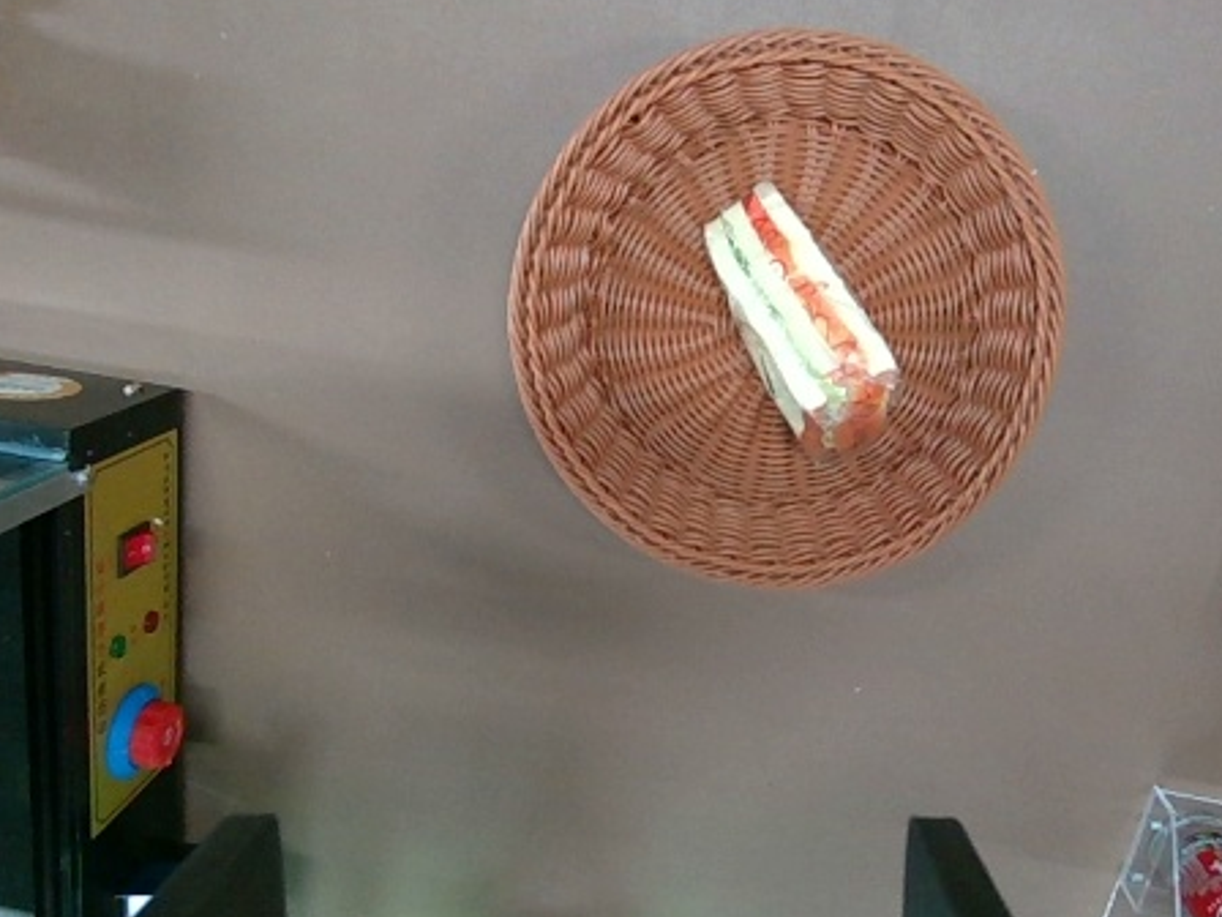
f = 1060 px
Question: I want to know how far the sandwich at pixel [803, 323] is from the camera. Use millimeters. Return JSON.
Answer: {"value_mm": 513}

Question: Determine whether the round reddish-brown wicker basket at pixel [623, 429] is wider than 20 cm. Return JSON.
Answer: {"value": true}

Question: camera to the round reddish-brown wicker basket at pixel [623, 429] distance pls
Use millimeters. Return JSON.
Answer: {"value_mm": 620}

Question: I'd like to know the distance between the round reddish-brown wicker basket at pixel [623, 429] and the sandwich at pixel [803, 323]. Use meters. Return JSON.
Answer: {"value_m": 0.149}

